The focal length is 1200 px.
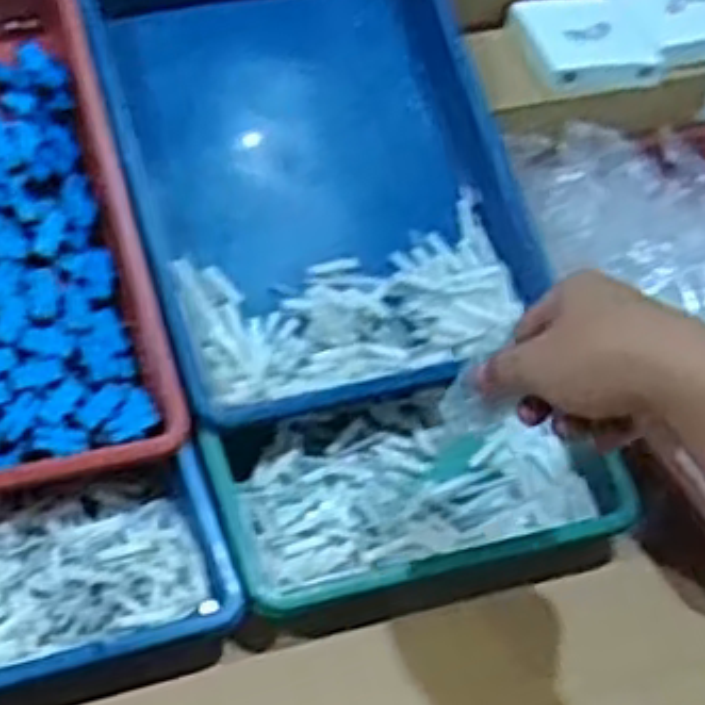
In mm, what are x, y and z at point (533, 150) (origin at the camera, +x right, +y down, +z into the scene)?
(119, -134, 825)

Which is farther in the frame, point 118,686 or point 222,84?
point 222,84

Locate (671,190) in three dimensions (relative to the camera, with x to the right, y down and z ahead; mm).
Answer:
(217, -110, 855)

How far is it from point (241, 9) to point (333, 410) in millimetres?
272

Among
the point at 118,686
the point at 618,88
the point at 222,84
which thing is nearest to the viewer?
the point at 118,686

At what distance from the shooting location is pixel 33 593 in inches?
24.21

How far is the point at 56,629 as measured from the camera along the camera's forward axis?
60.6cm

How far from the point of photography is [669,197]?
848 mm

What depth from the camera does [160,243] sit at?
28.02 inches

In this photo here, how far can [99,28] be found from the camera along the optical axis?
0.72 m

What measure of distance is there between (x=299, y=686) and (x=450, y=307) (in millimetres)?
251

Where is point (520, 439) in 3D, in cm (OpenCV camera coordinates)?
(9.9, 5.2, 72.6)

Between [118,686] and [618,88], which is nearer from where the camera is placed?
[118,686]

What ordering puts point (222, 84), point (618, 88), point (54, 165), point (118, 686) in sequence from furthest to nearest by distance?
point (618, 88), point (222, 84), point (54, 165), point (118, 686)

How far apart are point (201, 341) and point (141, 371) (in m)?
0.04

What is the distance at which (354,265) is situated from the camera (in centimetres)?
73.4

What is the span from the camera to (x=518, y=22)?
2.873 feet

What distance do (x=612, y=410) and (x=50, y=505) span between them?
0.31 metres

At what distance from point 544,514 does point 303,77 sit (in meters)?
0.32

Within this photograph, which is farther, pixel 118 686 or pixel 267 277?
pixel 267 277

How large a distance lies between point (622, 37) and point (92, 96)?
0.39 m

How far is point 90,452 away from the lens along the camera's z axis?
64.4 cm

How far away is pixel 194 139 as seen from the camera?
2.454 ft
